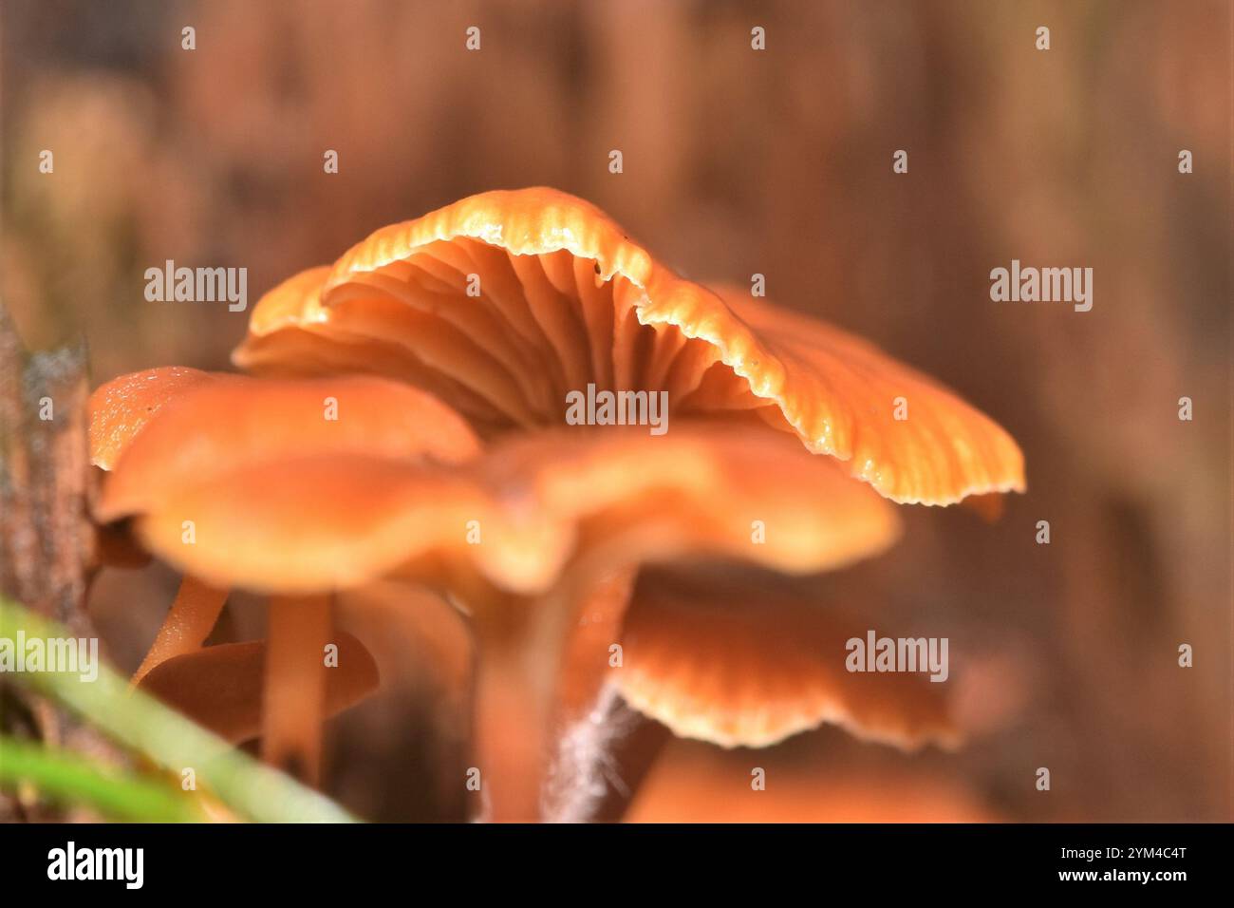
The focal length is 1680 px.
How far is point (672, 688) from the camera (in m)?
0.08
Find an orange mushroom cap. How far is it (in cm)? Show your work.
Pixel: (622, 342)
Edge pixels: (283, 287), (1011, 441)
Span in pixels = √((1011 − 283)² + (441 − 287)²) = 744 px
Actual span ≈ 3.2 cm
Distance from the camera = focal length × actual span ÷ span in pixels = 1680 × 3.2 ÷ 744 = 7.2 cm
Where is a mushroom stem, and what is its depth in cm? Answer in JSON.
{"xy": [514, 705], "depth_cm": 6.5}
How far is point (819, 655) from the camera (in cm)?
7.8
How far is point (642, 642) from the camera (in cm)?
7.8
